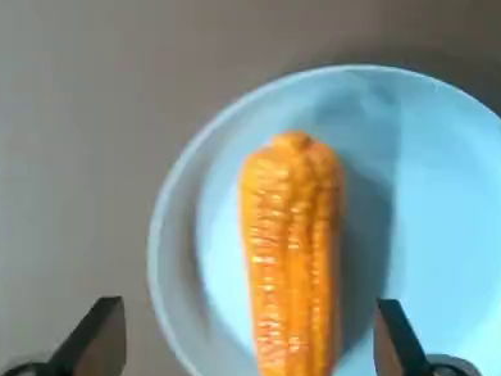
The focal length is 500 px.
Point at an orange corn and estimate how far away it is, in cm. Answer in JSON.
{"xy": [294, 177], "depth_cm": 19.5}
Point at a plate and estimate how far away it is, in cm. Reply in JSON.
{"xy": [450, 235], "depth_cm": 23.5}
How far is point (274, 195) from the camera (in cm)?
19.7
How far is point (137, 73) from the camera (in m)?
0.23
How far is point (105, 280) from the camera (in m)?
0.25
